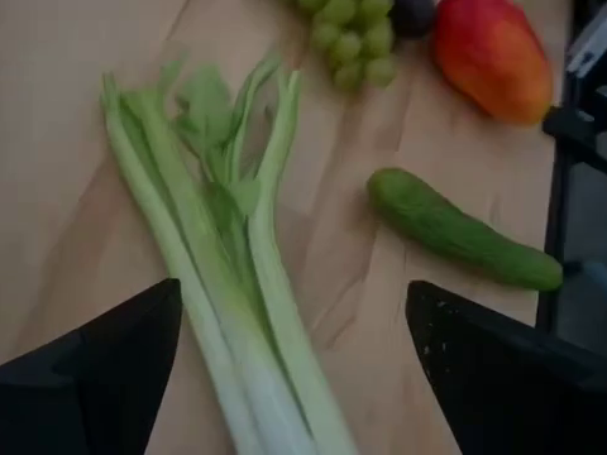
Is the small cucumber @ (x=416, y=210) small enough across to fit a 0.5 in opening? Return a boolean.

false

What is the depth value of the small cucumber @ (x=416, y=210), in inches? Roughly is fine. Number only.

10

